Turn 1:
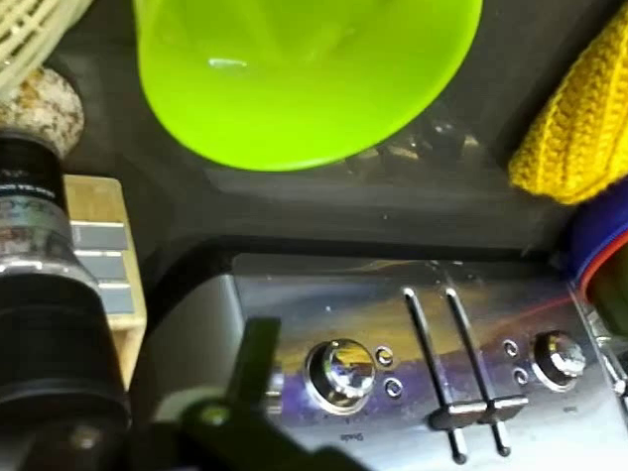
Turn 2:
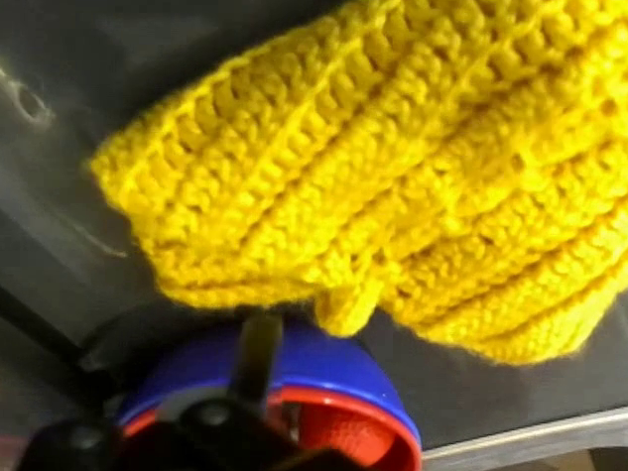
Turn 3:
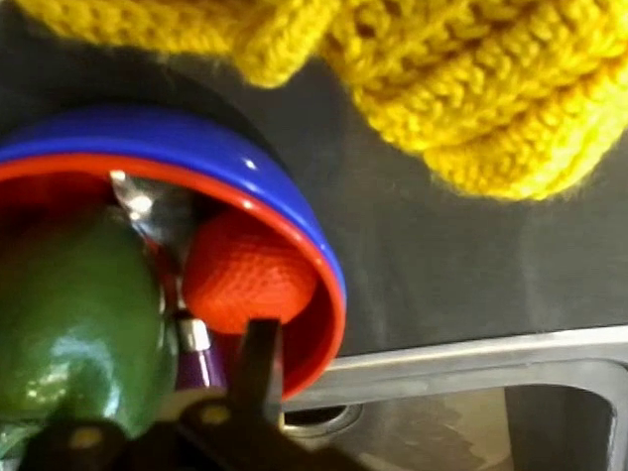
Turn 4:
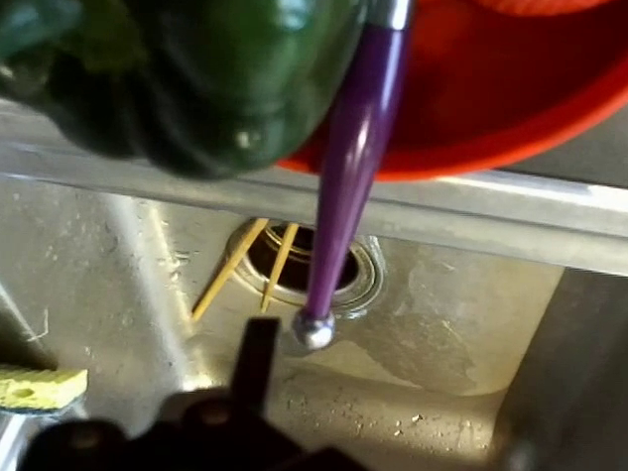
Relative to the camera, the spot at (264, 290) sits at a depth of 60.5 cm.
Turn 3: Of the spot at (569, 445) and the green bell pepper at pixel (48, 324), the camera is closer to the green bell pepper at pixel (48, 324).
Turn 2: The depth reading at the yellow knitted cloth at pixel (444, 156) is 20.4 cm.
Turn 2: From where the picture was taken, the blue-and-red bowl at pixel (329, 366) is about 29.1 cm away.
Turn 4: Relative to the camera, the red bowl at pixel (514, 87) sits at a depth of 16.2 cm.
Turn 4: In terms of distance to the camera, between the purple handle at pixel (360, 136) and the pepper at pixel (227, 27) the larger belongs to the purple handle.
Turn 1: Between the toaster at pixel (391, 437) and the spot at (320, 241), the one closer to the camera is the toaster at pixel (391, 437).
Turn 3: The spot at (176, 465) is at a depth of 11.2 cm.
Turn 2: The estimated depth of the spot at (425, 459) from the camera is 42.5 cm.
